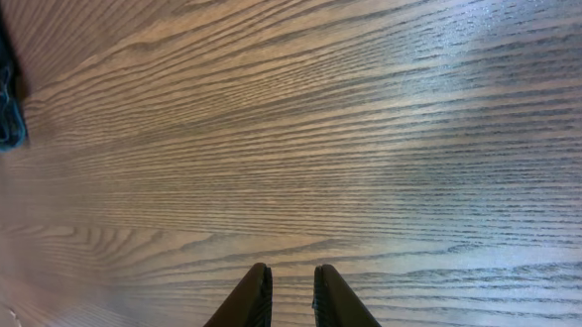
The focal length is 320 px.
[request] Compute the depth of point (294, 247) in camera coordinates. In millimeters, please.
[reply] 219 millimeters
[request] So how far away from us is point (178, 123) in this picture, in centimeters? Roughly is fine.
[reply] 24 centimeters
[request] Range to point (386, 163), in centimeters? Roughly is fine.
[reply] 17 centimeters
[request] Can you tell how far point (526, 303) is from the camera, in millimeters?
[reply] 153 millimeters
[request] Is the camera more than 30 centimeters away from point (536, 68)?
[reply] no
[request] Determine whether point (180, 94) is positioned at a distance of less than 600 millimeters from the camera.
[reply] yes
